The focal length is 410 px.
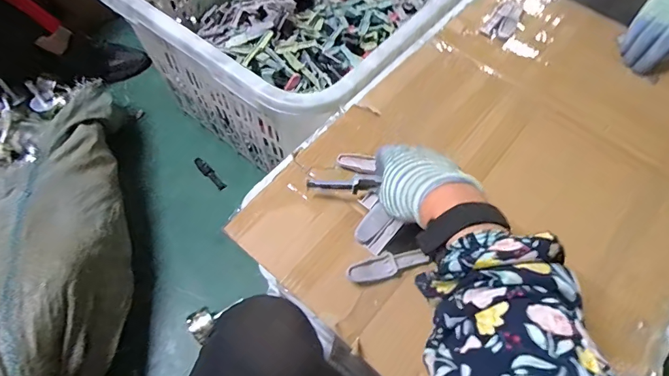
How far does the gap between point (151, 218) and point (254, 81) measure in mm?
449

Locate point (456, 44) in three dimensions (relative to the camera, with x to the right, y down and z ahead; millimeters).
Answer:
(185, -217, 619)

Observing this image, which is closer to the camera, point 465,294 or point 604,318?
point 465,294

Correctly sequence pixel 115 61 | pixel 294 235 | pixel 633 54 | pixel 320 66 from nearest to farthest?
pixel 294 235 → pixel 633 54 → pixel 320 66 → pixel 115 61

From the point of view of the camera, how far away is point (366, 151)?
0.528m

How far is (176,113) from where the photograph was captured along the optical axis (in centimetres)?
106.9

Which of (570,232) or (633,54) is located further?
(633,54)

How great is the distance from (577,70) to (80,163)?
2.865 ft

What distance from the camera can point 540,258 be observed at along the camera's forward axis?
26.4cm

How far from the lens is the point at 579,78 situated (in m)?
0.612

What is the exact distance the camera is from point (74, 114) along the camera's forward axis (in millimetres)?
838

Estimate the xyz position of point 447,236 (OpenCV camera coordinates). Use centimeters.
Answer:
(8.6, 3.7, 31.0)

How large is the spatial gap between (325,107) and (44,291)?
495 millimetres

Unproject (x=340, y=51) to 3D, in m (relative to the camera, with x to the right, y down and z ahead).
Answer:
(0.015, -0.333, 1.003)

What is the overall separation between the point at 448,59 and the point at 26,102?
999 millimetres

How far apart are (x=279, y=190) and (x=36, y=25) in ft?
3.332

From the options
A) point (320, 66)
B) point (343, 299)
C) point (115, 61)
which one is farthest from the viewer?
point (115, 61)

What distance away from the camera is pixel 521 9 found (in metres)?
0.677

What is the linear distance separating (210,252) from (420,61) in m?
0.547

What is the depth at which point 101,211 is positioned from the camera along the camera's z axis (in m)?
0.746

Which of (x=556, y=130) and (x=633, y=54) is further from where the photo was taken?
(x=633, y=54)

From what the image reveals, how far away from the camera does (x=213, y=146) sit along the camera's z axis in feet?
3.380

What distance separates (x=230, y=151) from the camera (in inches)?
39.77
